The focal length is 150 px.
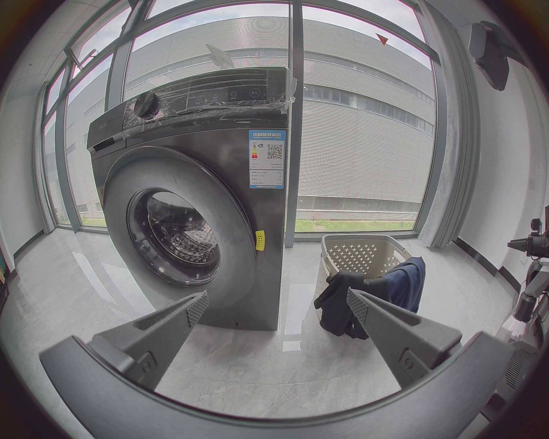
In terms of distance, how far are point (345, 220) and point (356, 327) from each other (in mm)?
948

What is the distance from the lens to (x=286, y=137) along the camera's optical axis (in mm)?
249

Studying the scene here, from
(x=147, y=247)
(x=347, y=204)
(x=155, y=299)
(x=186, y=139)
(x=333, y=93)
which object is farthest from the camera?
(x=347, y=204)

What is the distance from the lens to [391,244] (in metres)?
0.59

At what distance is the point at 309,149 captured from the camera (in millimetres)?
986

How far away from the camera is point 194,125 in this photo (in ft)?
0.76

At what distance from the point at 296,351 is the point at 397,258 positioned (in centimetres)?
59.2

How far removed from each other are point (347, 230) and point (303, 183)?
60.6 centimetres

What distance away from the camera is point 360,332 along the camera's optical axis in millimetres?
439

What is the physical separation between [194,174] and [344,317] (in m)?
0.55

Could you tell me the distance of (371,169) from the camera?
1048 mm

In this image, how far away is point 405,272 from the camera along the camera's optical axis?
15.32 inches

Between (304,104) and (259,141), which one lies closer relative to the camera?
(259,141)

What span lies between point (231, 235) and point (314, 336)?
22.95 inches

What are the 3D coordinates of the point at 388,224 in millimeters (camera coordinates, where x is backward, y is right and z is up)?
(-1274, 1149, -56)

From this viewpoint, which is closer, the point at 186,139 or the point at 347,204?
the point at 186,139

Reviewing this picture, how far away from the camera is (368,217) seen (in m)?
1.23

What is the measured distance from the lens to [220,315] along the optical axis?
1.603 ft

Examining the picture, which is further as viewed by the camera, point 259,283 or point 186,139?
point 259,283

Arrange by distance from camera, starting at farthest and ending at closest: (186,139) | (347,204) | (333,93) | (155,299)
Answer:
(347,204) > (333,93) > (155,299) > (186,139)

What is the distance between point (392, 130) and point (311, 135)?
72.6 centimetres

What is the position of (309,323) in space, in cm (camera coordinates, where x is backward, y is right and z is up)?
(-58.1, 16.0, -47.6)

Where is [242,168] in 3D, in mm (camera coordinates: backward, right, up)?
(-271, -59, 96)
